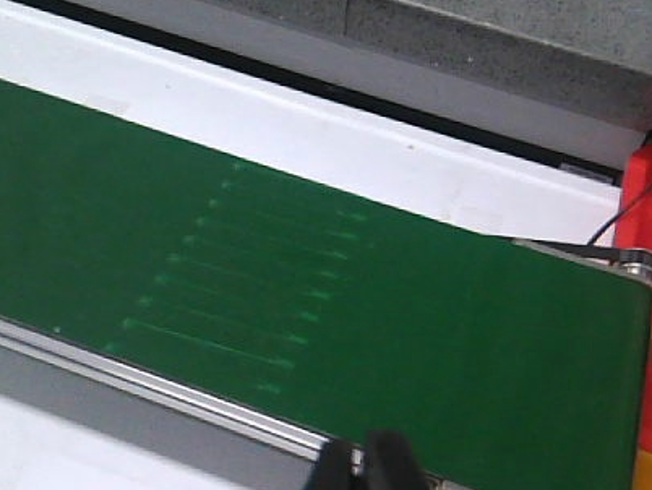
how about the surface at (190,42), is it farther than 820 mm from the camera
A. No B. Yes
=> A. No
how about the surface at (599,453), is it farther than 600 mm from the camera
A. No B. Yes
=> A. No
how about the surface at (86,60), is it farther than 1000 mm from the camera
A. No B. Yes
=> A. No
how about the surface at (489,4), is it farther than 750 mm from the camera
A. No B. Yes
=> A. No
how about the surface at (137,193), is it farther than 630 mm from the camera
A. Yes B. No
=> B. No
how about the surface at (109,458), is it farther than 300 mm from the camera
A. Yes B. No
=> A. Yes
